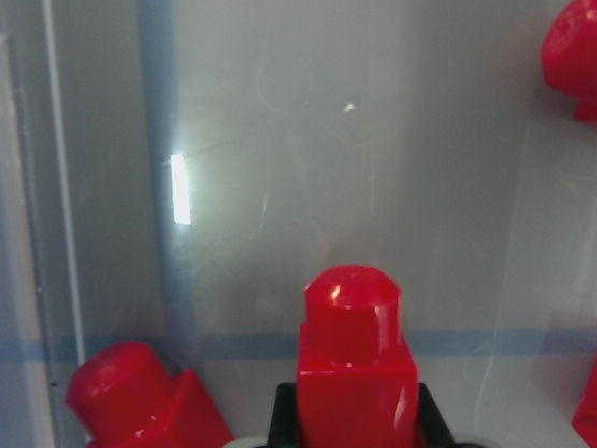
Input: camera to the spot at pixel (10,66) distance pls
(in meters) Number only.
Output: 0.145
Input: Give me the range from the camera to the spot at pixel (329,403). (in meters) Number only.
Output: 0.121
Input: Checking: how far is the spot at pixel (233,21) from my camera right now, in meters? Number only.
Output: 0.143
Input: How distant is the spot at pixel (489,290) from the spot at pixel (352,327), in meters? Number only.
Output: 0.064
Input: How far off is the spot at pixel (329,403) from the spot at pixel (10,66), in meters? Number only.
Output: 0.128
